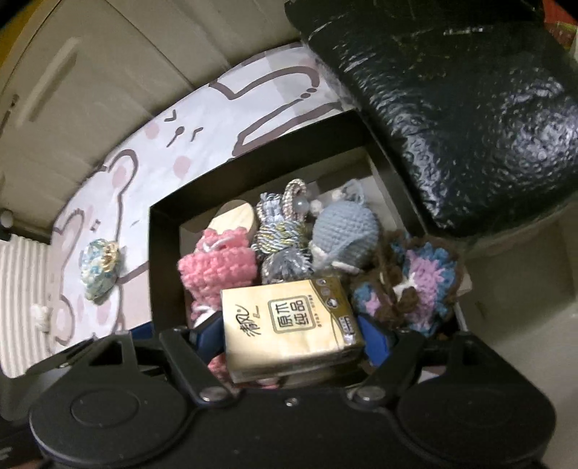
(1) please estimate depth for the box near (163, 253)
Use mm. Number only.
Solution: 214
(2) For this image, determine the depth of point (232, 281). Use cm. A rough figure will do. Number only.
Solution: 18
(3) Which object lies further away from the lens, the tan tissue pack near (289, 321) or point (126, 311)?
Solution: point (126, 311)
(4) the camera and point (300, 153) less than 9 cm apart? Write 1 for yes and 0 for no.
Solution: 0
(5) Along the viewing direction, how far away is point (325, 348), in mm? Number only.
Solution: 112
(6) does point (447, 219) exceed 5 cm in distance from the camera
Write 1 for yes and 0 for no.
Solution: 1
